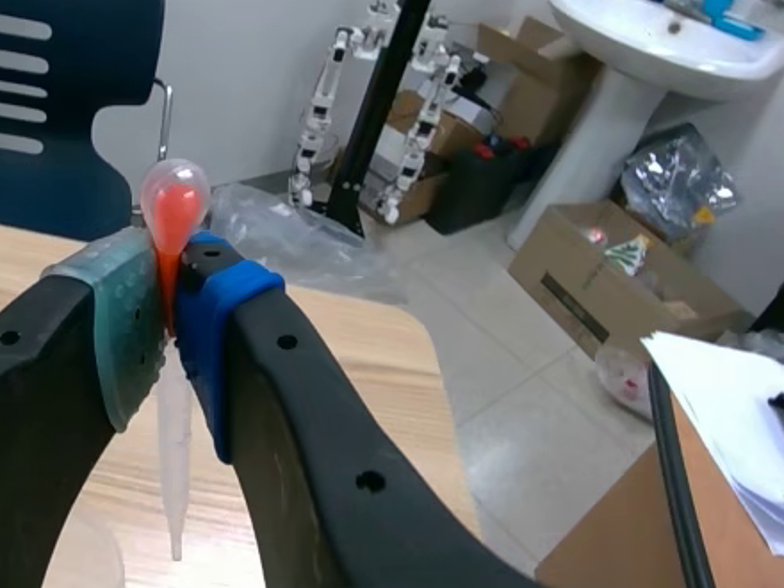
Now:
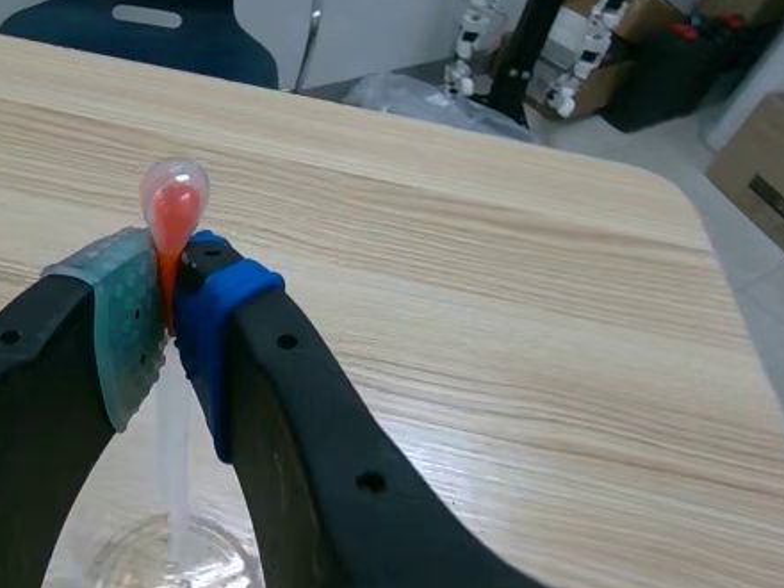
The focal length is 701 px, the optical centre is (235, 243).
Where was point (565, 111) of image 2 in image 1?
[391, 219]
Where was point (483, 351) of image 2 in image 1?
hidden
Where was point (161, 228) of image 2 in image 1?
moved
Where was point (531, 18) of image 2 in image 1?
[359, 138]
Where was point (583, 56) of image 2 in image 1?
[403, 171]
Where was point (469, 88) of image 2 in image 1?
[309, 199]
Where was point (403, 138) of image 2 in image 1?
hidden
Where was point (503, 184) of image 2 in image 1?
hidden
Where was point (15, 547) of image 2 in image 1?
on the gripper
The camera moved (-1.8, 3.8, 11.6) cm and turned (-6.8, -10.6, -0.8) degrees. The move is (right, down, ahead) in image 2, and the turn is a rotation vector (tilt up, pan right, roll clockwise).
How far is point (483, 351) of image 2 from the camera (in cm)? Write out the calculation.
Match in image 1: hidden, so can't triangulate
Depth ≈ 33.7 cm
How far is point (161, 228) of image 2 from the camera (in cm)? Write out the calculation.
Match in image 1: it moved, so can't triangulate
Depth ≈ 12.1 cm
